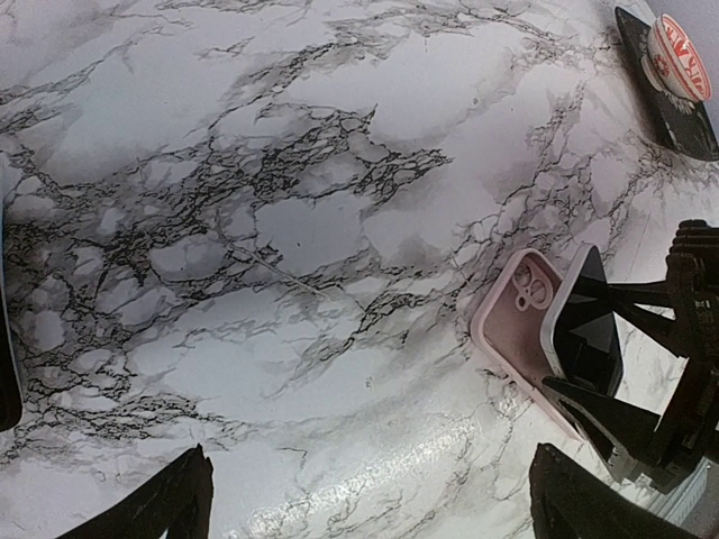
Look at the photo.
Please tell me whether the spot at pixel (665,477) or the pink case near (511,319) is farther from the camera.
The pink case near (511,319).

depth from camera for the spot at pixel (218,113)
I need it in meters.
0.187 meters.

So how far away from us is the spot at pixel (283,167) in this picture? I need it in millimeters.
196 millimeters.

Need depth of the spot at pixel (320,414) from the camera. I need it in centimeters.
19.1 centimeters.

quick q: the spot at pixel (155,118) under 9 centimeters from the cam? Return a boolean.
False

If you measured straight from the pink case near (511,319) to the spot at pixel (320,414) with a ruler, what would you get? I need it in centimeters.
13.1 centimeters.

